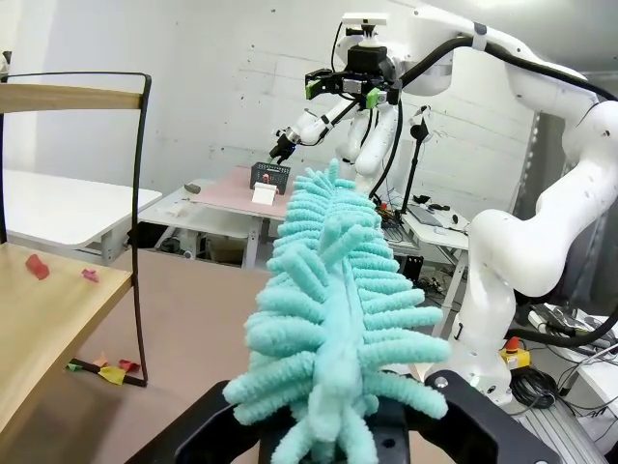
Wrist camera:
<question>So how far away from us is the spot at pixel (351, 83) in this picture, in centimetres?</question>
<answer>51.4 cm.</answer>
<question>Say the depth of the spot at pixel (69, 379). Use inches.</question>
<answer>13.5 in.</answer>
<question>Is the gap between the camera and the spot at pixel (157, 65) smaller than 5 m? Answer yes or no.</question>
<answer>Yes.</answer>
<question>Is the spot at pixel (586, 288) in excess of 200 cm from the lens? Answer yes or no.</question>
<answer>Yes.</answer>
